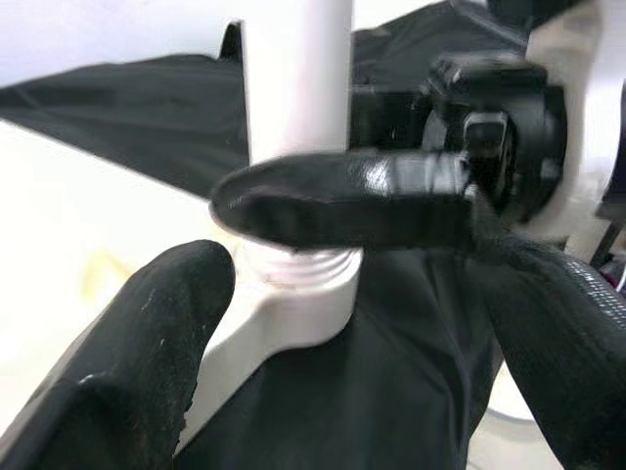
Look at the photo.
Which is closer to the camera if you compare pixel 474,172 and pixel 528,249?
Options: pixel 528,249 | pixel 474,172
pixel 528,249
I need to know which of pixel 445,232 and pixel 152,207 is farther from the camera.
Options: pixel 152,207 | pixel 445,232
pixel 152,207
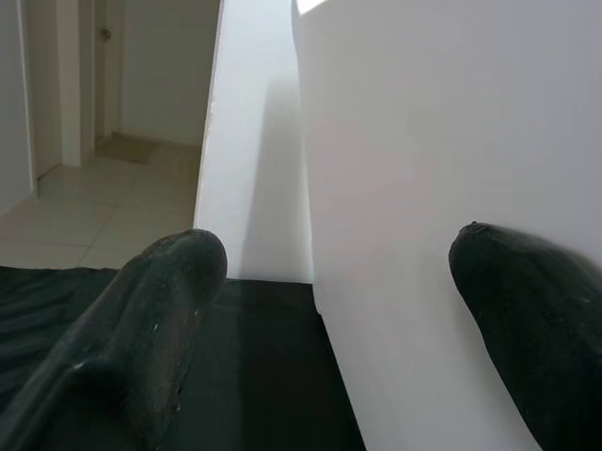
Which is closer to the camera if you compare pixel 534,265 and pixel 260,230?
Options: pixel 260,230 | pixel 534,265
pixel 534,265
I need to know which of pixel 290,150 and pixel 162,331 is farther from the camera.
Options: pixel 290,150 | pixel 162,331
pixel 290,150
